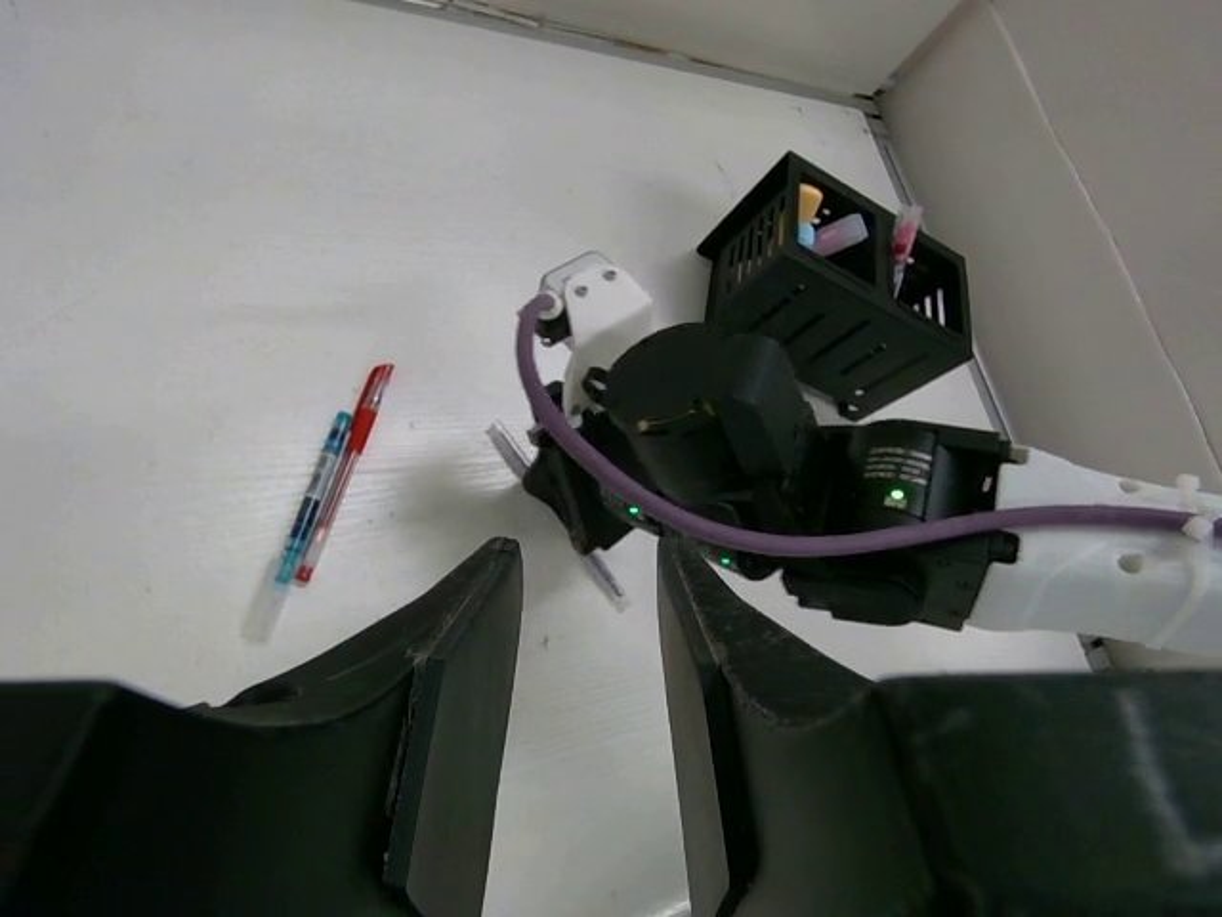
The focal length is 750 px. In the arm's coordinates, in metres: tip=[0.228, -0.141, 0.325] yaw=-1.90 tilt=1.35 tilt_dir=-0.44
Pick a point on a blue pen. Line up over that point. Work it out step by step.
Blue pen: at (312, 507)
Going straight down, the gripper lands at: (345, 714)
Error right in the image ≈ -0.036 m
Error up in the image ≈ 0.110 m
Image right, in the arm's axes = (cos(yaw), sin(yaw)) = (cos(-1.90), sin(-1.90)) = (-0.323, -0.946)
Image up, in the arm's axes = (-sin(yaw), cos(yaw)) = (0.946, -0.323)
Move = error right × image right + error up × image up = -0.036 × (-0.323, -0.946) + 0.110 × (0.946, -0.323) = (0.116, -0.001) m
New position = tip + move = (0.228, -0.141) + (0.116, -0.001) = (0.344, -0.142) m
Distance to move = √(0.116² + (-0.001)²) = 0.116 m
Already lined up (within 0.02 m)? 0.116 ≥ 0.02, so no
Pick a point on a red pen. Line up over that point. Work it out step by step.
Red pen: at (348, 467)
Going straight down, the gripper lands at: (345, 714)
Error right in the image ≈ -0.019 m
Error up in the image ≈ 0.142 m
Image right, in the arm's axes = (cos(yaw), sin(yaw)) = (cos(-1.90), sin(-1.90)) = (-0.323, -0.946)
Image up, in the arm's axes = (-sin(yaw), cos(yaw)) = (0.946, -0.323)
Move = error right × image right + error up × image up = -0.019 × (-0.323, -0.946) + 0.142 × (0.946, -0.323) = (0.140, -0.028) m
New position = tip + move = (0.228, -0.141) + (0.140, -0.028) = (0.368, -0.169) m
Distance to move = √(0.140² + (-0.028)²) = 0.143 m
Already lined up (within 0.02 m)? 0.143 ≥ 0.02, so no
